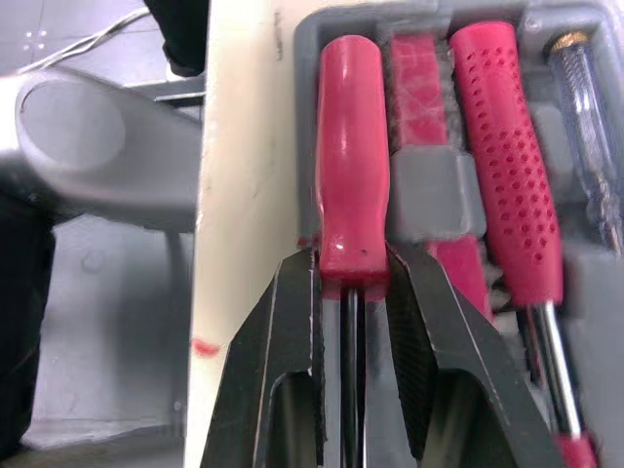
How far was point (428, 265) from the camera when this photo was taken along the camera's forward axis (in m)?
0.08

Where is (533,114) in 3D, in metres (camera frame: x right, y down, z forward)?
(0.075, -0.040, 0.129)

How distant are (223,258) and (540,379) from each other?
0.11 metres

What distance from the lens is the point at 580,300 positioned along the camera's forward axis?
0.11m

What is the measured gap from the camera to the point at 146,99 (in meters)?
0.27

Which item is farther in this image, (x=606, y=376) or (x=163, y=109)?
(x=163, y=109)

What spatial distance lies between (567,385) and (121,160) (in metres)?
0.26

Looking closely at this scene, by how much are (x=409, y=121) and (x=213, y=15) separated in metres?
0.10

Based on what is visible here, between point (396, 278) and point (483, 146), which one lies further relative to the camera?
point (483, 146)

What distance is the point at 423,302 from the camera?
2.66 inches

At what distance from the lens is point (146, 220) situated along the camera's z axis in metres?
0.28

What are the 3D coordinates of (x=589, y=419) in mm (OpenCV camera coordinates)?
(76, 52, 104)

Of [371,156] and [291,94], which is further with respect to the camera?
[291,94]

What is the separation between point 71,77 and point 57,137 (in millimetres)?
43

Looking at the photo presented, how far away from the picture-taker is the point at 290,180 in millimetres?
139

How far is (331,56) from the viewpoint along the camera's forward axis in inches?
4.83

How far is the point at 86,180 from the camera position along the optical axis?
0.775ft

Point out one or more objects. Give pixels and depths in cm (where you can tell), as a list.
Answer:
- clear-handled driver (585, 127)
- red-handled screwdriver (353, 166): 10.2 cm
- dotted red handle (497, 147): 12.1 cm
